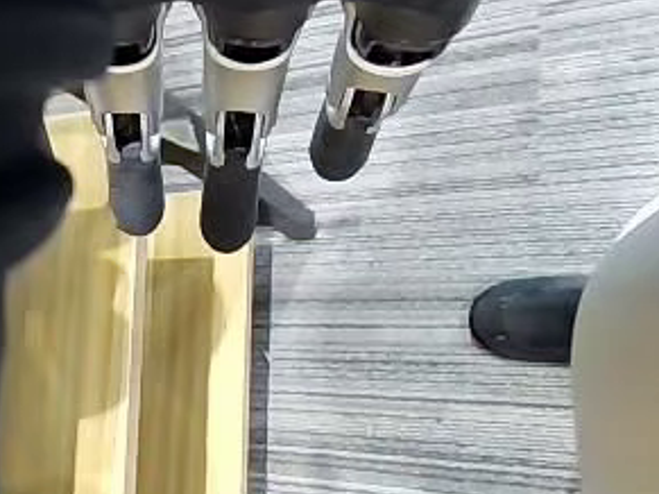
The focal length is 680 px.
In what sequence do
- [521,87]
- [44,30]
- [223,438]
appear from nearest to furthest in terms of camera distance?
[44,30] < [223,438] < [521,87]

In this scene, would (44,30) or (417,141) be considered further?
(417,141)

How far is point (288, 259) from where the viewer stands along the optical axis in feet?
2.017

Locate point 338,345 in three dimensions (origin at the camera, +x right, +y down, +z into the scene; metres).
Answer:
(0.006, 0.085, 0.590)

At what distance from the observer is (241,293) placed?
0.525 metres

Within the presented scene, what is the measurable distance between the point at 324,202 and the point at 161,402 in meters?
0.228

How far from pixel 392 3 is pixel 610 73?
0.534m

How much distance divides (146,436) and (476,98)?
1.246ft

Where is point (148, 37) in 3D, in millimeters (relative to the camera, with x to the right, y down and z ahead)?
(-28, -33, 104)

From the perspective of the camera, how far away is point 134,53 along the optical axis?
0.354 feet

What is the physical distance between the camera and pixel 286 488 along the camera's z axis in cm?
58.1

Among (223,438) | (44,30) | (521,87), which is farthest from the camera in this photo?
(521,87)

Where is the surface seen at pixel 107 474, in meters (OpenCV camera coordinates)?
(-0.115, 0.120, 0.338)

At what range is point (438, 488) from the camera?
1.815 ft

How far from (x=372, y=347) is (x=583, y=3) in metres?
0.316

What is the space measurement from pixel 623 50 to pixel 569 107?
0.181 ft

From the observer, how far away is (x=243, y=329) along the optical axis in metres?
0.522

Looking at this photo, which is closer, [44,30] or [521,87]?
[44,30]

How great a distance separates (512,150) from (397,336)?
0.173m

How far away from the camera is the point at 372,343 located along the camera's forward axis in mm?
584

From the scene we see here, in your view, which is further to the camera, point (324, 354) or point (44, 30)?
point (324, 354)

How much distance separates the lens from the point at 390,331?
58.2cm

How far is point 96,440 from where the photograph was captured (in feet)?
1.119
